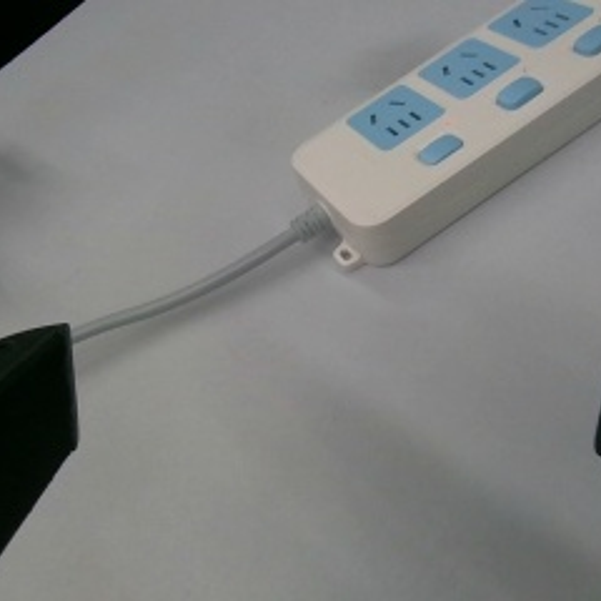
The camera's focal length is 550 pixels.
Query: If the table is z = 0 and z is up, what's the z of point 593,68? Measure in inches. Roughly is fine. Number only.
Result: 1
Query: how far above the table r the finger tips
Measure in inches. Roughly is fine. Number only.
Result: 4
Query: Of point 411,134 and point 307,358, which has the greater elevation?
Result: point 411,134
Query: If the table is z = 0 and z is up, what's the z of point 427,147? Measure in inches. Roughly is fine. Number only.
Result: 1
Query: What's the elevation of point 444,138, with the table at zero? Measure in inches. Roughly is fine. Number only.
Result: 1
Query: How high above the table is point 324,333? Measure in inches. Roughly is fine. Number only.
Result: 0
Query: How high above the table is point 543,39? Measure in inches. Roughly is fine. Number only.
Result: 1
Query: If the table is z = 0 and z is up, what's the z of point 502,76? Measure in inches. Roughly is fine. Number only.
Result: 1
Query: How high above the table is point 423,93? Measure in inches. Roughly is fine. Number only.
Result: 1
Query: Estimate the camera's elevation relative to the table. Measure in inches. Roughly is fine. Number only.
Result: 8
